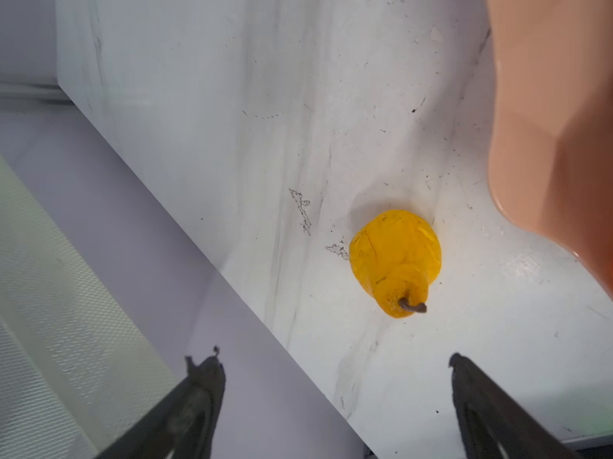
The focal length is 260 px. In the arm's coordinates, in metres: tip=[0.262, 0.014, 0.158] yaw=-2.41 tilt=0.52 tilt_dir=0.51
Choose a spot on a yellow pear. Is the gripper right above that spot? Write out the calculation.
Yellow pear: at (395, 262)
Going straight down, the gripper lands at: (391, 286)
Offset right in the image ~ -0.002 m
Offset up in the image ~ 0.006 m
Image right, in the arm's axes = (cos(yaw), sin(yaw)) = (cos(-2.41), sin(-2.41)) = (-0.744, -0.668)
Image up, in the arm's axes = (-sin(yaw), cos(yaw)) = (0.668, -0.744)
Move = offset right * image right + offset up * image up = -0.002 * (-0.744, -0.668) + 0.006 * (0.668, -0.744) = (0.005, -0.003) m
Goal = tip + move = (0.262, 0.014) + (0.005, -0.003) = (0.267, 0.011) m
Length of the move = sqrt(0.005**2 + (-0.003)**2) = 0.006 m
Lined up (within 0.02 m)? 0.006 < 0.02, so yes
